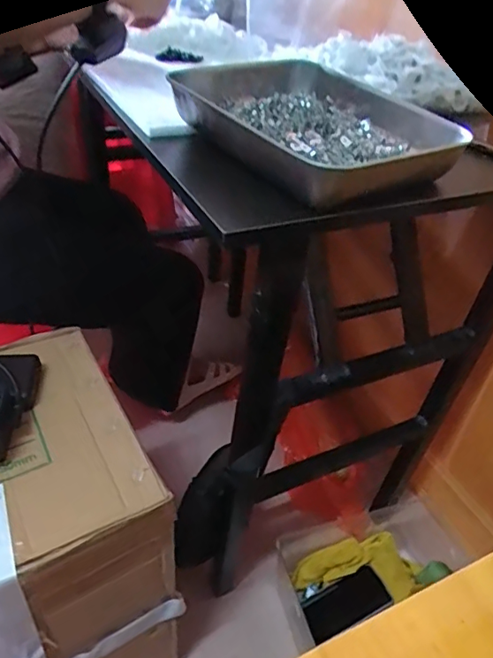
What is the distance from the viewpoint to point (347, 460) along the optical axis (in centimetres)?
76.5

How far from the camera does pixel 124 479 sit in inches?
20.25

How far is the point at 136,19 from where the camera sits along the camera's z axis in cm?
69.5

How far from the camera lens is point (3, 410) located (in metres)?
0.519

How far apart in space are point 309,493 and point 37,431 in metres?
0.648

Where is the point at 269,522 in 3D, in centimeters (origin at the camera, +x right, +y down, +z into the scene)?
(4.4, 37.5, 99.8)

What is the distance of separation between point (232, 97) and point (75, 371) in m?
0.366

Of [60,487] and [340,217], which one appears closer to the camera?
[340,217]

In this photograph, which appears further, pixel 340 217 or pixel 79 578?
pixel 79 578

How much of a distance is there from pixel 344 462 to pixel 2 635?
479 mm

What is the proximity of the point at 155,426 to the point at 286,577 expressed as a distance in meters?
0.414

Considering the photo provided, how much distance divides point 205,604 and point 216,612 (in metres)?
0.023

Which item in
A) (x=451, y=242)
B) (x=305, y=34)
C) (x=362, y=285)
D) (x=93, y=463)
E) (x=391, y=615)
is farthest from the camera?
(x=362, y=285)

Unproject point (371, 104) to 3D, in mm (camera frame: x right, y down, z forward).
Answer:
(133, -239, 548)

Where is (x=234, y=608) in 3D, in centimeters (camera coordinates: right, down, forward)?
(-2.0, 47.2, 86.6)

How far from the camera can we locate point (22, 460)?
51.4 centimetres

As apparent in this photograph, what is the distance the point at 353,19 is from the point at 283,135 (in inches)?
25.73

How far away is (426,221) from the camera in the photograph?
2.010ft

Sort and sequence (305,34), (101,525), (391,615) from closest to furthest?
1. (391,615)
2. (101,525)
3. (305,34)

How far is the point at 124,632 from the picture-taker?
621 millimetres

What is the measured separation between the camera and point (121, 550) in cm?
50.7

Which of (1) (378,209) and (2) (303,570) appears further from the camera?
(2) (303,570)

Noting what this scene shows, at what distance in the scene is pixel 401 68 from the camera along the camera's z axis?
25.97 inches
